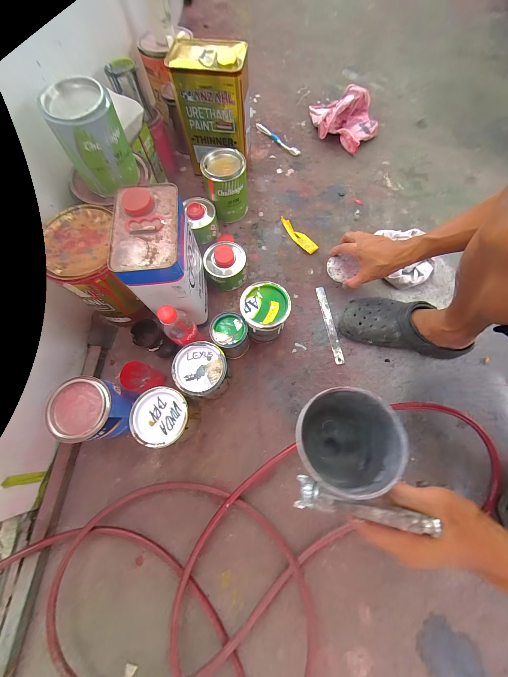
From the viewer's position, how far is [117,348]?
1.962ft

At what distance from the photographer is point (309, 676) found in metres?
0.398

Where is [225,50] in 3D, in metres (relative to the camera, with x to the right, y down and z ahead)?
(-0.065, -0.654, 0.563)

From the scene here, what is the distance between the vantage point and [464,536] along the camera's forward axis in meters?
0.233

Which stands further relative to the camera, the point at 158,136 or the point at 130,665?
the point at 158,136

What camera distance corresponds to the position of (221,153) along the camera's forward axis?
610 mm

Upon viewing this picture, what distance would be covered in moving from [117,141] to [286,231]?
418mm

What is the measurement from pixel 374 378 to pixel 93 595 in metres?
0.673

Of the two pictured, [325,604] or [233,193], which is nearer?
[325,604]

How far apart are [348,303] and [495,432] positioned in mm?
396

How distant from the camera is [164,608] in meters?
0.437

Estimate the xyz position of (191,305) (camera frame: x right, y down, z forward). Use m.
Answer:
(-0.126, -0.067, 0.504)

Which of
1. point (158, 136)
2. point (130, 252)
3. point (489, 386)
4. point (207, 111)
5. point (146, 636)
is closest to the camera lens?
point (130, 252)

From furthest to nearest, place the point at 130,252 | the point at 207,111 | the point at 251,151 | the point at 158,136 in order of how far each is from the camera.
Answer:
the point at 251,151, the point at 158,136, the point at 207,111, the point at 130,252

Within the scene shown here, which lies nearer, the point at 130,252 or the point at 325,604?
the point at 130,252

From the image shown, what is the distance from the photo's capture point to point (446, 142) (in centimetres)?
77.0

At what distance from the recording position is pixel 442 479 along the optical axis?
0.483 meters

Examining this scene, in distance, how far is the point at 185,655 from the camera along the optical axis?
0.408 meters

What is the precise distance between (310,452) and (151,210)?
43.3cm

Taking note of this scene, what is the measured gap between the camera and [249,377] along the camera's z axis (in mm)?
559

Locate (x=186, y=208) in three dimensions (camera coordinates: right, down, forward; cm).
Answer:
(-17.3, -33.1, 63.0)

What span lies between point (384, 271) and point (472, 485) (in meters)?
0.450

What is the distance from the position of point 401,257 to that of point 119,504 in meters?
0.719
